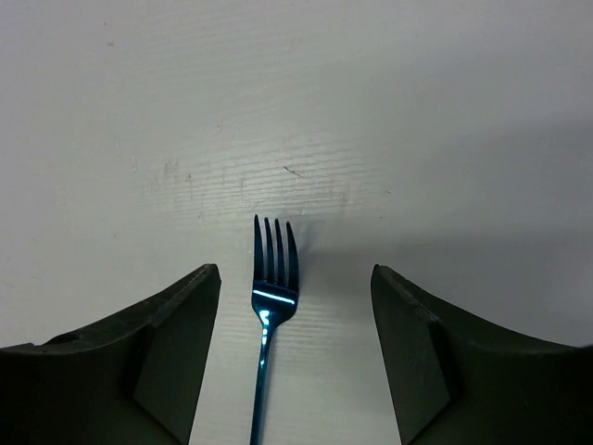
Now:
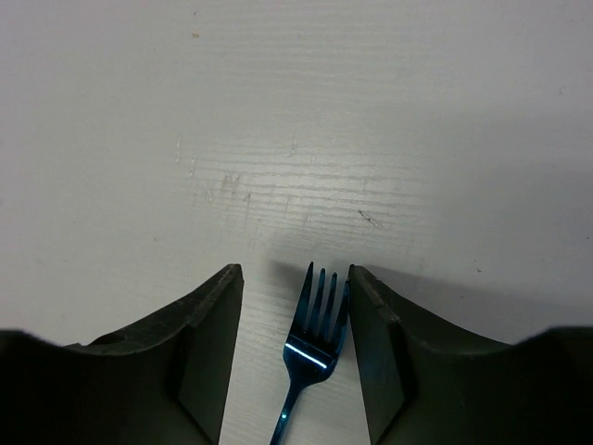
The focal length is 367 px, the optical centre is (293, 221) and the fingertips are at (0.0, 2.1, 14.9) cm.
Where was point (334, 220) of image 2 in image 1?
[266, 179]
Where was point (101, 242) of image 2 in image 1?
[64, 251]
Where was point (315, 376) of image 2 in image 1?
[284, 314]
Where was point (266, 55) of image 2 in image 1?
[177, 50]
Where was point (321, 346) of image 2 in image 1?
[283, 284]
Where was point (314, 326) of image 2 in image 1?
[272, 269]
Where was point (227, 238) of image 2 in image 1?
[178, 218]
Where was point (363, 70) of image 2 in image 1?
[262, 47]
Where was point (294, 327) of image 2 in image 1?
[256, 275]
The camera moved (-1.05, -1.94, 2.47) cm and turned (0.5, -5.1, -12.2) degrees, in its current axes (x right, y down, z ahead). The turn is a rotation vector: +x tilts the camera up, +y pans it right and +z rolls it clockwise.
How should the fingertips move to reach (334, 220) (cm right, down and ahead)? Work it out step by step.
In image 1: (266, 179)
Lens distortion: small
With the camera's turn undone = (266, 179) rotated by (-0.5, 5.1, 12.2) degrees = (308, 181)
Parallax in y = 181 - 220 = -39 px
Pixels from centre = 181 - 221 = -40 px
Depth = (focal length * move down - pixels from centre * move ahead) / parallax = (367 * (-1.94) - (-40) * 2.47) / (-39) = (-711.98 - (-98.8)) / (-39) = -613.18 / (-39) = 15.7 cm
Right of the camera = (x - centre x) * depth / focal length = (334 - 293) * 15.7 / 367 = 1.8 cm
Down from the camera = (y - centre y) * depth / focal length = (220 - 221) * 15.7 / 367 = 0.0 cm
From the fingertips = (right, down, depth) - fingertips = (1.8, 0.0, 15.7) - (0.0, 2.1, 14.9) = (1.8, -2.1, 0.8) cm
If I closed now, would that point be between the fingertips? no
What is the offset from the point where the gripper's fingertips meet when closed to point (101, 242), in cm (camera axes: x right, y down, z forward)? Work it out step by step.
In image 1: (64, 251)
Lens distortion: small
With the camera's turn undone = (64, 251) rotated by (-0.5, 5.1, 12.2) degrees = (105, 209)
Parallax in y = 209 - 242 = -33 px
Pixels from centre = 209 - 221 = -12 px
Depth = (focal length * move down - pixels from centre * move ahead) / parallax = (367 * (-1.94) - (-12) * 2.47) / (-33) = (-711.98 - (-29.64)) / (-33) = -682.34 / (-33) = 20.7 cm
Right of the camera = (x - centre x) * depth / focal length = (101 - 293) * 20.7 / 367 = -10.8 cm
Down from the camera = (y - centre y) * depth / focal length = (242 - 221) * 20.7 / 367 = 1.2 cm
From the fingertips = (right, down, depth) - fingertips = (-10.8, 1.2, 20.7) - (0.0, 2.1, 14.9) = (-10.8, -0.9, 5.8) cm
If I closed now, would that point be between the fingertips? no
